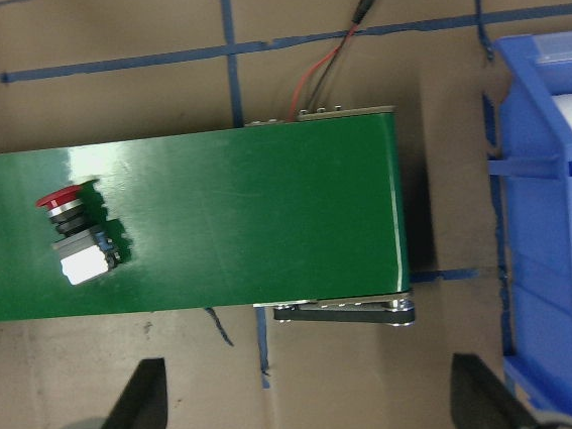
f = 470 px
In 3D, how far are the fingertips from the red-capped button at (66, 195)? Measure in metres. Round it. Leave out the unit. 0.30
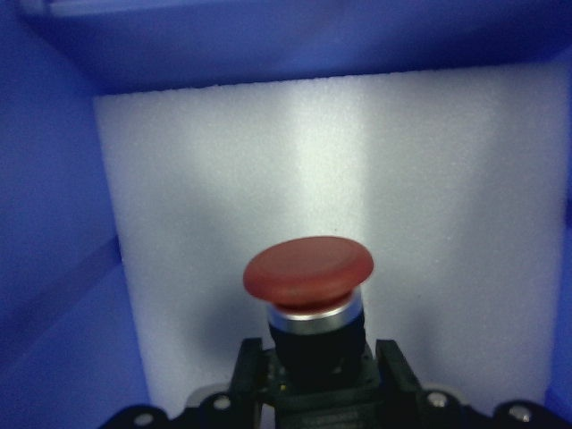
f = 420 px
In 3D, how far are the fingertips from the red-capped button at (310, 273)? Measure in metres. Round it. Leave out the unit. 0.05
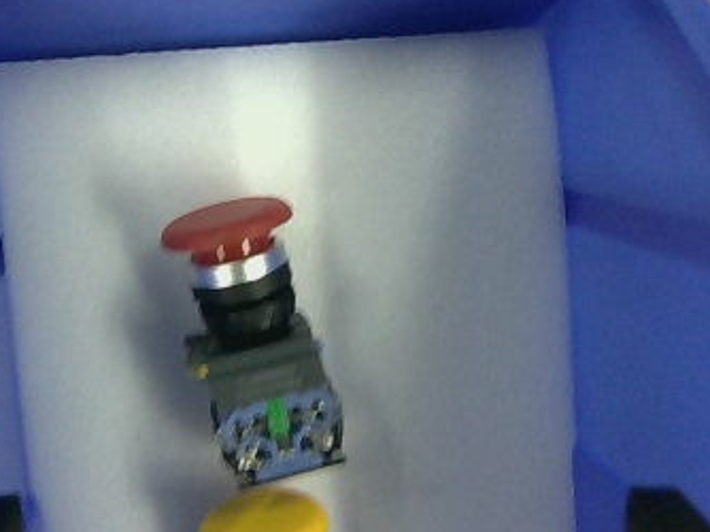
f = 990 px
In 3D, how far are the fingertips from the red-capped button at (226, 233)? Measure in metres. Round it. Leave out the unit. 0.11
